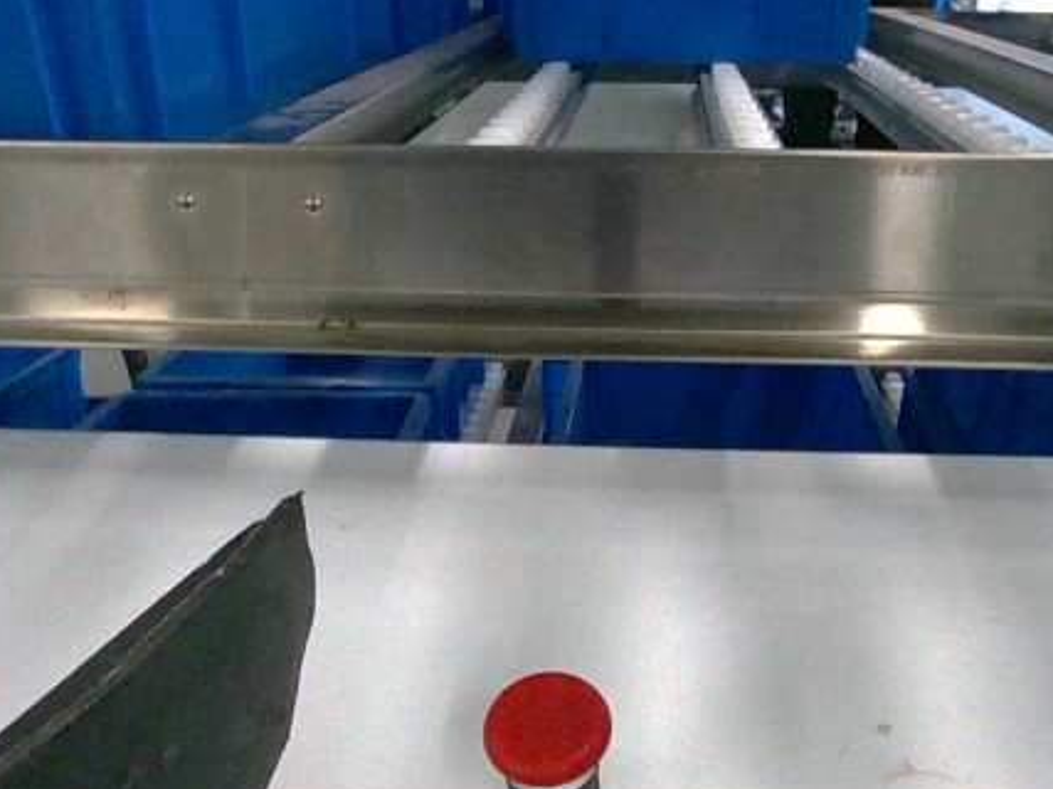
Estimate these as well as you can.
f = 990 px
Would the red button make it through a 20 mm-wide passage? No
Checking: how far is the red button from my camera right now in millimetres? Approx. 298 mm
